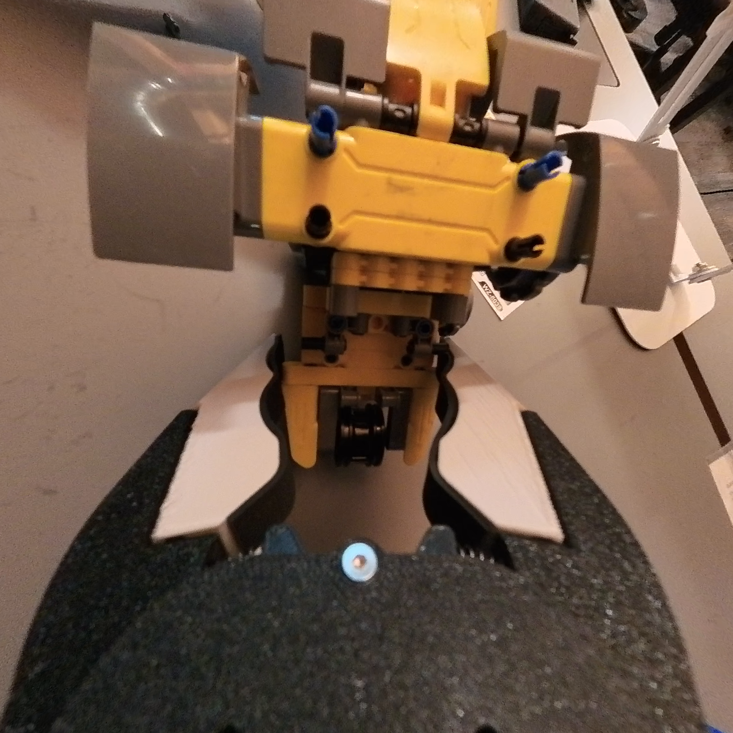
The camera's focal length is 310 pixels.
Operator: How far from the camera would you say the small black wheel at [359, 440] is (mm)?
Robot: ~127 mm.
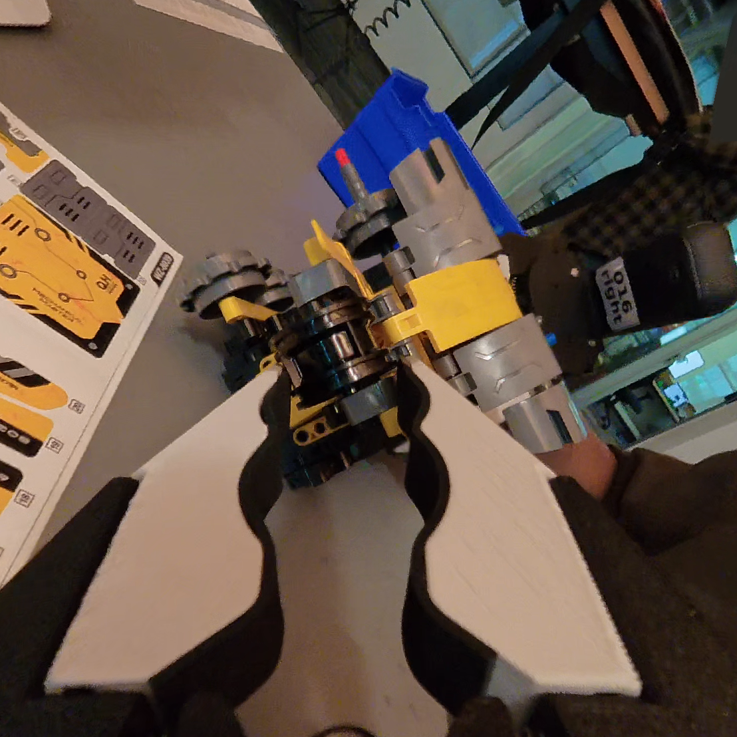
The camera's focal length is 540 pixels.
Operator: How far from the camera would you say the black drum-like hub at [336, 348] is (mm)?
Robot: ~155 mm.
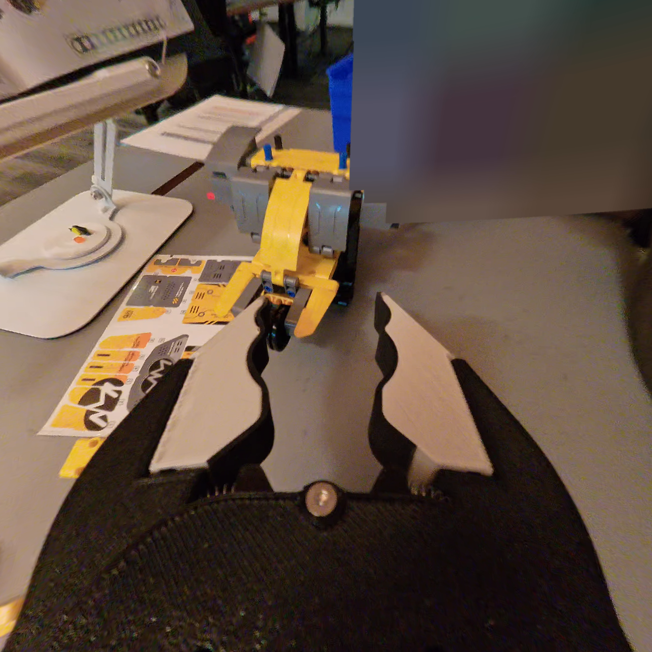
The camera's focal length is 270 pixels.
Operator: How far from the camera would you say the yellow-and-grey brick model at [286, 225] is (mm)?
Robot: ~153 mm.
